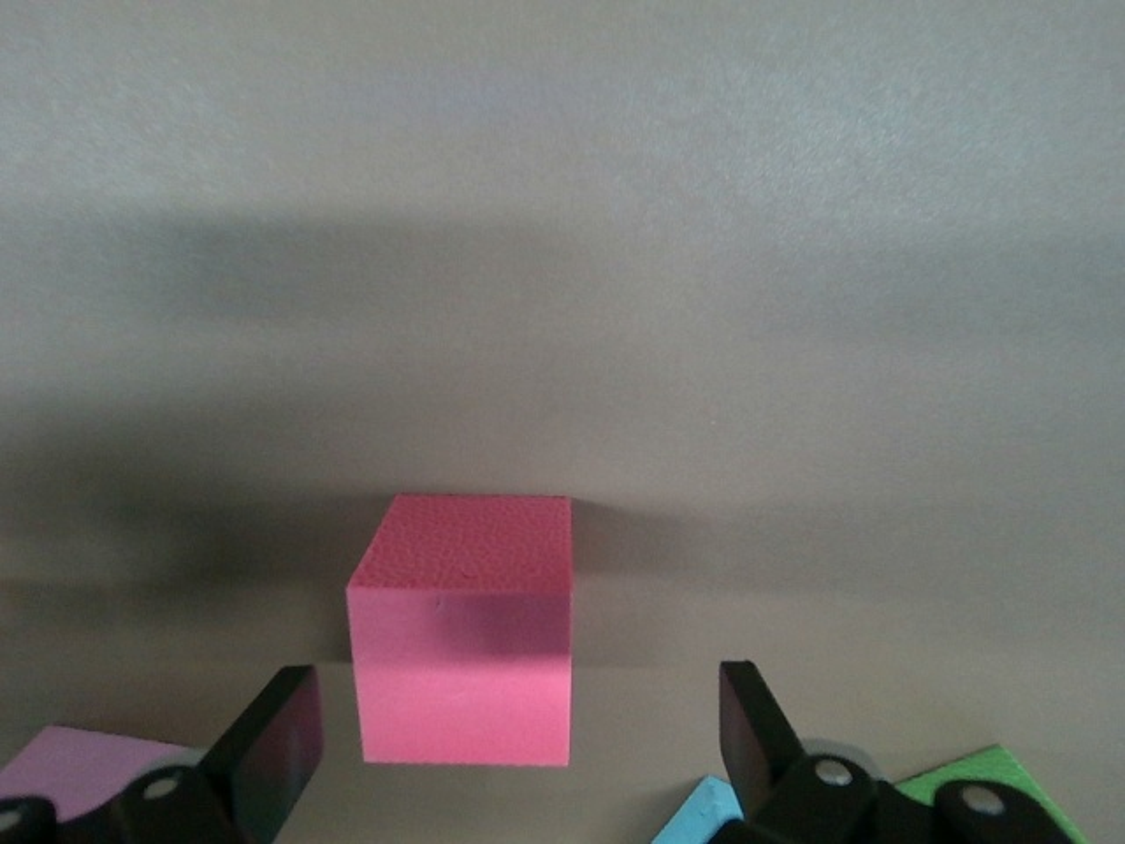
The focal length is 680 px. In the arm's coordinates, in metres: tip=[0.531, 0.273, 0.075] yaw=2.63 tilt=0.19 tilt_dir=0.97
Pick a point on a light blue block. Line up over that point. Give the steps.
Light blue block: pixel (704, 813)
Going straight down, the gripper lands at: (526, 631)
Offset right in the image ≈ 0.062 m
Offset up in the image ≈ -0.117 m
Image right, in the arm's axes = (cos(yaw), sin(yaw)) = (cos(2.63), sin(2.63)) = (-0.872, 0.490)
Image up, in the arm's axes = (-sin(yaw), cos(yaw)) = (-0.490, -0.872)
Move = offset right × image right + offset up × image up = 0.062 × (-0.872, 0.490) + (-0.117) × (-0.490, -0.872) = (0.003, 0.132) m
New position = tip + move = (0.531, 0.273) + (0.003, 0.132) = (0.534, 0.405) m
Distance to move = √(0.003² + 0.132²) = 0.132 m
Lined up before the move (within 0.02 m)? 0.132 ≥ 0.02, so no
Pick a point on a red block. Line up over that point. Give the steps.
Red block: pixel (466, 653)
Going straight down, the gripper lands at: (526, 631)
Offset right in the image ≈ -0.016 m
Offset up in the image ≈ -0.006 m
Image right, in the arm's axes = (cos(yaw), sin(yaw)) = (cos(2.63), sin(2.63)) = (-0.872, 0.490)
Image up, in the arm's axes = (-sin(yaw), cos(yaw)) = (-0.490, -0.872)
Move = offset right × image right + offset up × image up = -0.016 × (-0.872, 0.490) + (-0.006) × (-0.490, -0.872) = (0.017, -0.003) m
New position = tip + move = (0.531, 0.273) + (0.017, -0.003) = (0.548, 0.270) m
Distance to move = √(0.017² + (-0.003)²) = 0.017 m
Lined up before the move (within 0.02 m)? 0.017 < 0.02, so yes
